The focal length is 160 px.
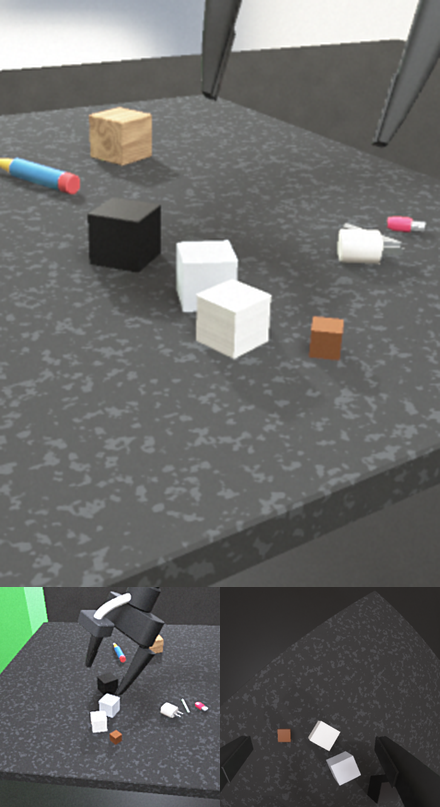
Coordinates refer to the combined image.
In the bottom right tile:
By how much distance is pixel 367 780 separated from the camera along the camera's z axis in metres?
0.266

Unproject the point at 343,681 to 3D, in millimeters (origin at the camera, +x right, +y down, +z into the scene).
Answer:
(25, -28, 283)

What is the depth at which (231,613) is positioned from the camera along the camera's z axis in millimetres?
918

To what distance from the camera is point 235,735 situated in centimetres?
22.9

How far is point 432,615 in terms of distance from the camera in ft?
4.557

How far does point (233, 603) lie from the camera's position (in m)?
0.928

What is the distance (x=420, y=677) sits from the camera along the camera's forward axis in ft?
1.066

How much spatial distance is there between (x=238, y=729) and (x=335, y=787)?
0.196 metres

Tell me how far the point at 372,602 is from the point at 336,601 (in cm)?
96.1

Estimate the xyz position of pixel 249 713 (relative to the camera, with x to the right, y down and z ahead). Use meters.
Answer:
(-0.136, 0.030, 0.240)

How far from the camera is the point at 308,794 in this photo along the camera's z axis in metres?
0.241

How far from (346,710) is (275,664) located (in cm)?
15.0

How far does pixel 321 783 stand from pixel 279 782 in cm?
7.2

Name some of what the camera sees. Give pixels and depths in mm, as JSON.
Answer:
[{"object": "cube", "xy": [343, 767], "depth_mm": 224}]

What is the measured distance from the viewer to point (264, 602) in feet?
3.238
